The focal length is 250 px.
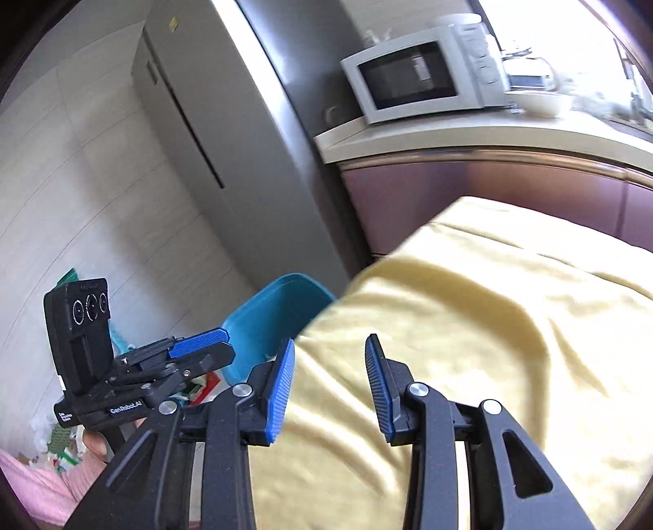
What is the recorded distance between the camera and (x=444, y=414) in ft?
0.207

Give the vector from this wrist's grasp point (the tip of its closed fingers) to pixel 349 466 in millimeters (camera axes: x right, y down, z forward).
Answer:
(13, 90, 9)

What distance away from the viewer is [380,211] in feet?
2.234

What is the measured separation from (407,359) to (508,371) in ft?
0.273

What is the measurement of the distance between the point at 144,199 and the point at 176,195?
204 mm

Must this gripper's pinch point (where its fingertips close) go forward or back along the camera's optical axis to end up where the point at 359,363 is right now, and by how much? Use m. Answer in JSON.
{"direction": "forward", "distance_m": 0.074}

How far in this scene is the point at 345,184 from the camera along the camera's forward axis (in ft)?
2.255

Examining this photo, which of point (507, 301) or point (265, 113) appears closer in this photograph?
point (507, 301)

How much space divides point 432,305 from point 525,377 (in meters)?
0.110

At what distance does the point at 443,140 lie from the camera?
416mm

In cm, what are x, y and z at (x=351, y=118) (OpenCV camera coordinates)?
(7.5, -54.2, 69.4)

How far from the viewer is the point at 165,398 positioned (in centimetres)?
12.3

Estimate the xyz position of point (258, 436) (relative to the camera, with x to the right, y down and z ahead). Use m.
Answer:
(-0.021, 0.046, 0.063)

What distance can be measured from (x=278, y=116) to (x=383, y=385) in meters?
0.666

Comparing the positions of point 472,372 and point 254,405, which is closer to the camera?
point 254,405

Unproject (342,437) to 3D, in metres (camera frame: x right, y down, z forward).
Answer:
(0.010, 0.112, 0.156)

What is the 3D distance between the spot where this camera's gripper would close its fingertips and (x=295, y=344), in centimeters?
12.3

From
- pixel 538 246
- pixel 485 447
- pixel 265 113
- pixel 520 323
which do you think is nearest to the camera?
pixel 485 447

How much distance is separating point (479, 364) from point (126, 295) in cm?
155.6

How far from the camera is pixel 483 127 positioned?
1.127 ft

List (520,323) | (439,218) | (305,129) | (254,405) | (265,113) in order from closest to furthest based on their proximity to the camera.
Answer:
1. (254,405)
2. (520,323)
3. (439,218)
4. (265,113)
5. (305,129)

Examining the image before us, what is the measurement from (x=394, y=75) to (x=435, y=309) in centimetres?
69.5

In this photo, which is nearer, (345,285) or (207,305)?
(345,285)

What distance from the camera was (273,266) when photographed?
1185 mm

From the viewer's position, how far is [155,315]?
4.043 ft

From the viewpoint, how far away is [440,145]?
1.410 feet

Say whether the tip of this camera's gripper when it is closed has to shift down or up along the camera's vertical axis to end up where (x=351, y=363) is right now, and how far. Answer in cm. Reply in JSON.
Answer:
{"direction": "down", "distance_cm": 3.2}
